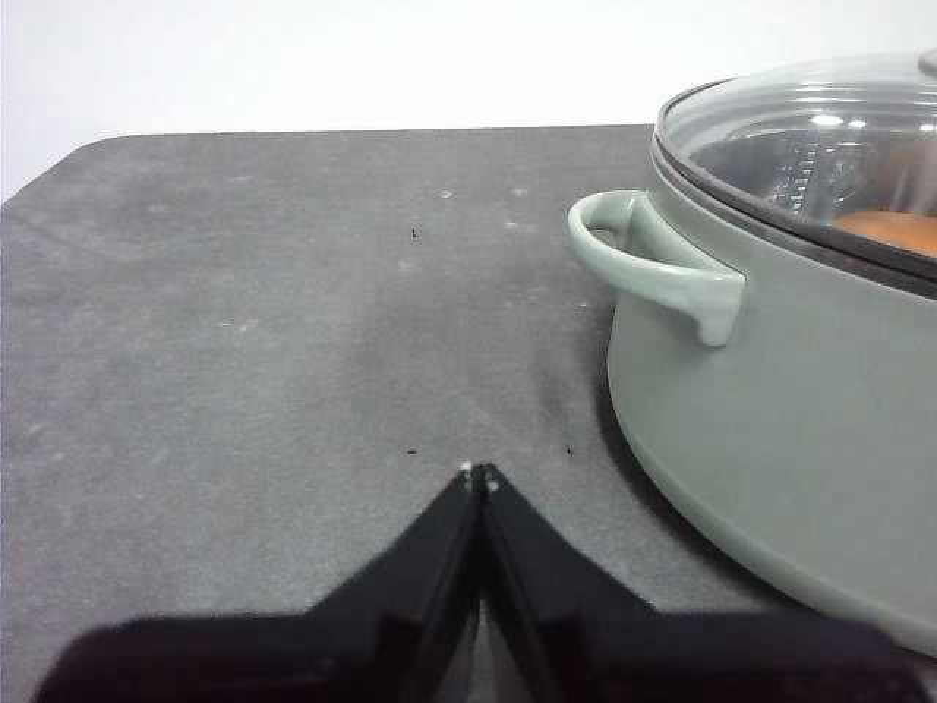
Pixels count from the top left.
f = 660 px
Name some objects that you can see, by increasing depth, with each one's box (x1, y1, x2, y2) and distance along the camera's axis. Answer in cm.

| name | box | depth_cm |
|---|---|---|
| green pot | [570, 57, 937, 655] | 19.6 |
| glass lid | [656, 50, 937, 278] | 31.5 |

